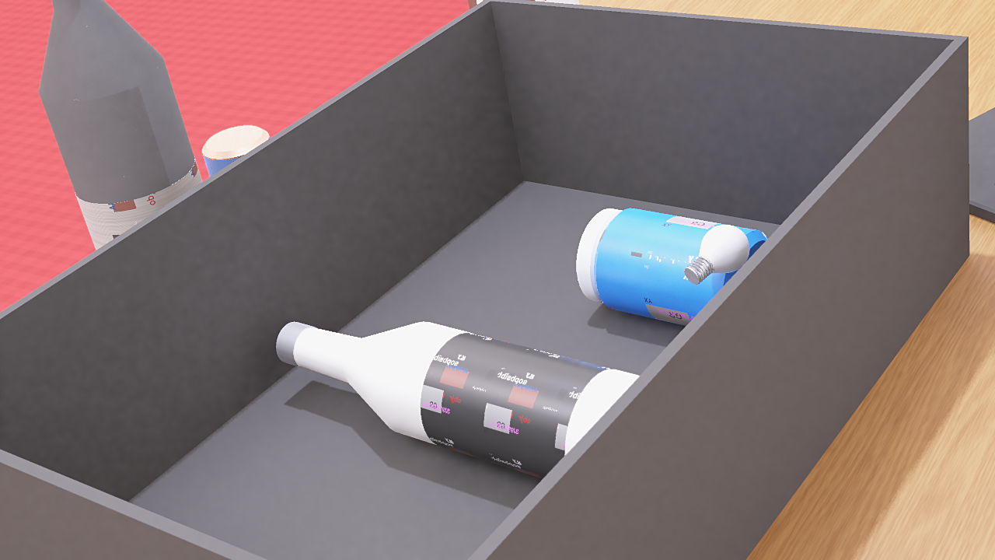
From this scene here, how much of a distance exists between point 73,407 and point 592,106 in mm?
486

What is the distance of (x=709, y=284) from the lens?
949 mm

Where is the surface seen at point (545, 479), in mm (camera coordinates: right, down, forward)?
(21, 88, 625)

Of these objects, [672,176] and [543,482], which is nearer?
[543,482]

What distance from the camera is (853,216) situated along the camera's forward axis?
839 mm

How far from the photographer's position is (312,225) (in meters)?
1.043

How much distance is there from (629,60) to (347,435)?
374 mm

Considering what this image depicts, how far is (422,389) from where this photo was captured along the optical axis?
89.3 centimetres

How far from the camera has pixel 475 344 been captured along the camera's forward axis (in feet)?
2.941

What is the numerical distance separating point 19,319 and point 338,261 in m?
0.279

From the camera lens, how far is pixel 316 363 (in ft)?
3.208

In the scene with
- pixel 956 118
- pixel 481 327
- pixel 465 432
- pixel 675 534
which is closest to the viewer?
pixel 675 534

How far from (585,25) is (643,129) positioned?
0.095 m

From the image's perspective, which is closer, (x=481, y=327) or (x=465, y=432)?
(x=465, y=432)

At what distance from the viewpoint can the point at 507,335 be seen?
1.040 m

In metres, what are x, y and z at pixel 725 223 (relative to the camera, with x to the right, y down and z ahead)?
(0.180, -0.045, 1.124)

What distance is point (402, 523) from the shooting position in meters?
0.879

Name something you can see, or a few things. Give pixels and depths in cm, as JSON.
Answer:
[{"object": "jar", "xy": [649, 263], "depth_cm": 97.6}]
